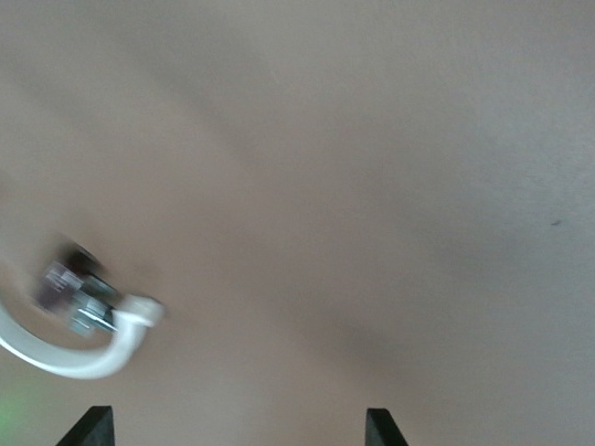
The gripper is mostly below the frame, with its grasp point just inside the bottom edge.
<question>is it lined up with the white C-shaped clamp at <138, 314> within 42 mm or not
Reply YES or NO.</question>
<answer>NO.</answer>
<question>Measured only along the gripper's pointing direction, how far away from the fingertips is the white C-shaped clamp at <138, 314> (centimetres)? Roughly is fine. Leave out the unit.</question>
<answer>20</answer>
